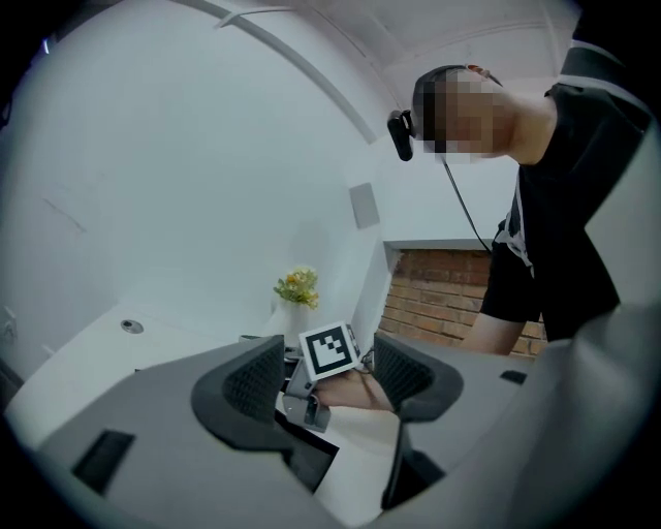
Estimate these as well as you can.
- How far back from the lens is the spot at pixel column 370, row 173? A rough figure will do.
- About 0.71 m.
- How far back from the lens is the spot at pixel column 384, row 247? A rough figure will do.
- About 0.77 m.
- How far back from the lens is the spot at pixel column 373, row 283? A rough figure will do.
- About 0.72 m.
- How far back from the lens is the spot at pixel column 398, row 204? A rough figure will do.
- About 0.78 m.
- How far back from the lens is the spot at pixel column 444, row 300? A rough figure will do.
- About 0.57 m.
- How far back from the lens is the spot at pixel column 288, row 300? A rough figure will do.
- About 0.47 m.
